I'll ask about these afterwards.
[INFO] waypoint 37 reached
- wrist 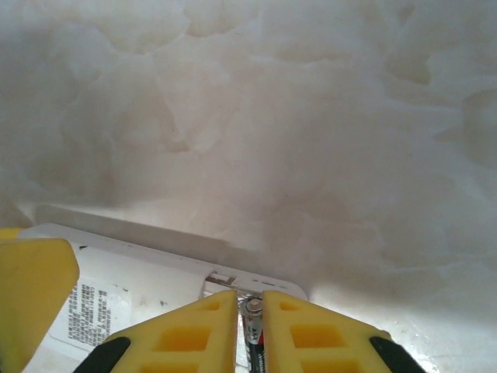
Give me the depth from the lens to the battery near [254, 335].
about 10 centimetres
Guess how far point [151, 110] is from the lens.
about 12 centimetres
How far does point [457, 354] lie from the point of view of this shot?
about 10 centimetres
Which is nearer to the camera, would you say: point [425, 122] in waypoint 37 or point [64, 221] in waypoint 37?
point [425, 122] in waypoint 37
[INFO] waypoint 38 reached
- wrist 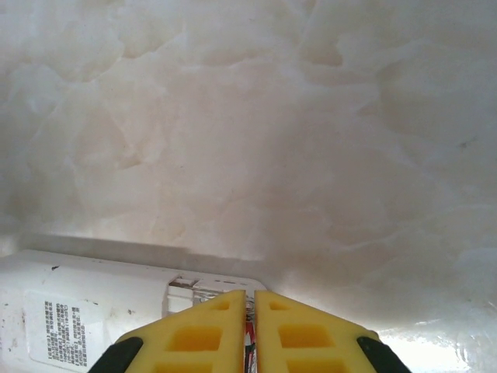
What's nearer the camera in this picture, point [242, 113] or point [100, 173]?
point [242, 113]
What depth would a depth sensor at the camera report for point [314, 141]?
about 11 centimetres
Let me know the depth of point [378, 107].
about 10 centimetres
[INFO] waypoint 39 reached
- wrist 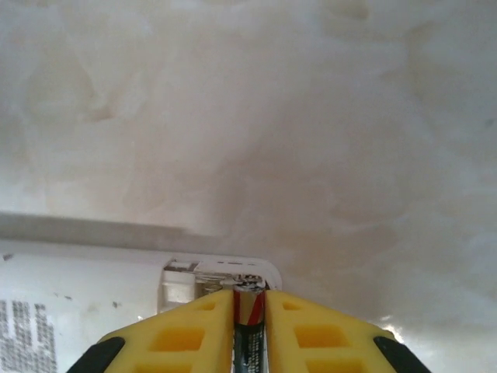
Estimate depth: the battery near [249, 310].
about 9 centimetres
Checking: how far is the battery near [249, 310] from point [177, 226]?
about 4 centimetres
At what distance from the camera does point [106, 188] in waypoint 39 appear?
about 11 centimetres
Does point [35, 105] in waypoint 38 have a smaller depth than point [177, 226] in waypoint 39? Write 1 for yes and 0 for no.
0
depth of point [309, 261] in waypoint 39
about 10 centimetres
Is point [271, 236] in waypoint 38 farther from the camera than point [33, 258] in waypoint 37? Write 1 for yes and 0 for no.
1
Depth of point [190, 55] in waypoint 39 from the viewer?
about 10 centimetres
